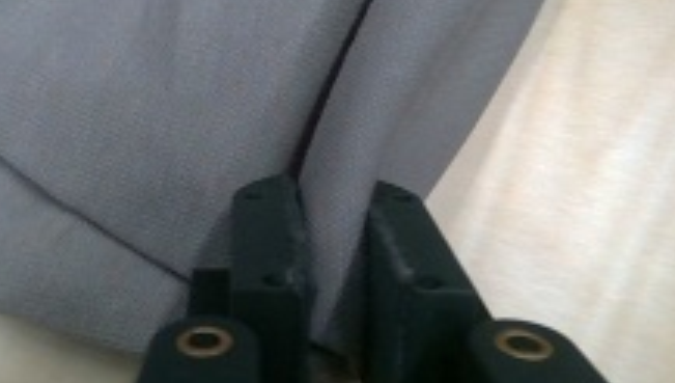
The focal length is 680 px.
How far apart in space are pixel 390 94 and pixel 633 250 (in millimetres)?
54

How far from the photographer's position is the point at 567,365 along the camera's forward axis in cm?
6.8

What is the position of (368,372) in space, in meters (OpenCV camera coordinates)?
(0.004, 0.023, 0.088)

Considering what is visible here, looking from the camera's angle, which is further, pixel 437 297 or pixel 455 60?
pixel 455 60

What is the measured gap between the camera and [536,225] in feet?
0.404

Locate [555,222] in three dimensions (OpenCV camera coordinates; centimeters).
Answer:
(3.8, 0.5, 12.3)

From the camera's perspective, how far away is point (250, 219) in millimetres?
89

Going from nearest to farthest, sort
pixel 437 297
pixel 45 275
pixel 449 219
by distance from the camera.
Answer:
pixel 437 297, pixel 45 275, pixel 449 219

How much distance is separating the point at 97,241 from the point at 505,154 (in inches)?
2.88

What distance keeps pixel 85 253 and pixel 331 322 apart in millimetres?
38

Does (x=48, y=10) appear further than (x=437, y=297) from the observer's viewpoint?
Yes

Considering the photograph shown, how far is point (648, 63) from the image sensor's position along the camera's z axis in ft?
0.442

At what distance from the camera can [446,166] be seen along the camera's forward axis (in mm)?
111

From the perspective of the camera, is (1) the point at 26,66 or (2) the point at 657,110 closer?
(1) the point at 26,66

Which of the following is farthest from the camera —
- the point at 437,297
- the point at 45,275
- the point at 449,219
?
the point at 449,219

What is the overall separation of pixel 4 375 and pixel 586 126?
0.112 meters

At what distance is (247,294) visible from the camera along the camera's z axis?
7.4cm

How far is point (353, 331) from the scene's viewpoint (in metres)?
0.094

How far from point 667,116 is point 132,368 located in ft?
0.344

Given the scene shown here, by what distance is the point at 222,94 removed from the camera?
0.358 feet

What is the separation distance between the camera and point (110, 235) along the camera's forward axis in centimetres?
10.1

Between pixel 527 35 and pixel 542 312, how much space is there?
0.163 ft

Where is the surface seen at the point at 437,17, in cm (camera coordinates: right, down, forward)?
(1.5, -2.6, 10.4)
